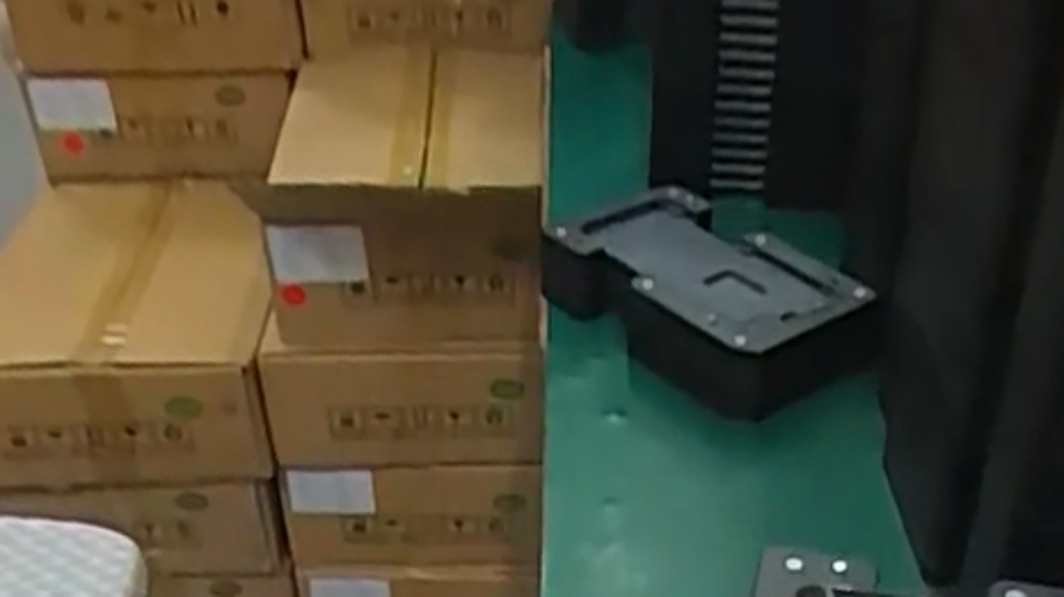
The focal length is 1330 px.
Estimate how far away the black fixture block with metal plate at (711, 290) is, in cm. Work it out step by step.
Edge pixels: (553, 226), (839, 379)
Actual span ≈ 19.7 cm
Span in the image = √((839 − 553)² + (379 − 226)²) = 324 px
Depth = focal length × actual span ÷ span in the image = 1330 × 19.7 ÷ 324 = 80.9 cm
